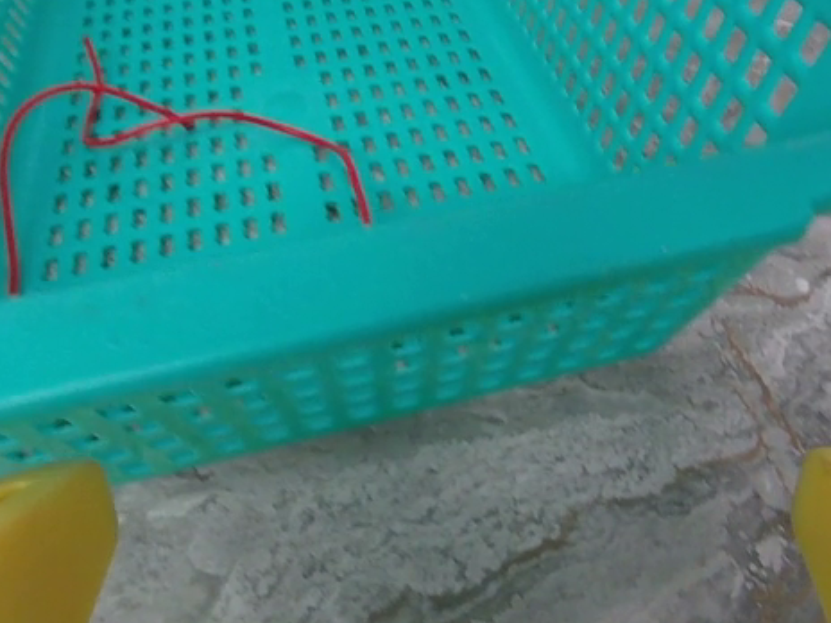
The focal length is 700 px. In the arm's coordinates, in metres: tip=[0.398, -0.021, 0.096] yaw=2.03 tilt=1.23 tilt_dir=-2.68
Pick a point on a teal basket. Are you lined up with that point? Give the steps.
Teal basket: pixel (600, 52)
Where the gripper would land if lowered straight down: below the picture
Offset right in the picture ≈ 0.054 m
Offset up in the picture ≈ 0.174 m
Picture right, in the arm's axes = (cos(yaw), sin(yaw)) = (cos(2.03), sin(2.03)) = (-0.443, 0.896)
Picture up, in the arm's axes = (-sin(yaw), cos(yaw)) = (-0.896, -0.443)
Move = offset right × picture right + offset up × picture up = 0.054 × (-0.443, 0.896) + 0.174 × (-0.896, -0.443) = (-0.180, -0.029) m
Goal = tip + move = (0.398, -0.021) + (-0.180, -0.029) = (0.218, -0.050) m
Length of the move = √((-0.180)² + (-0.029)²) = 0.182 m
Lined up (within 0.02 m)? 0.182 ≥ 0.02, so no
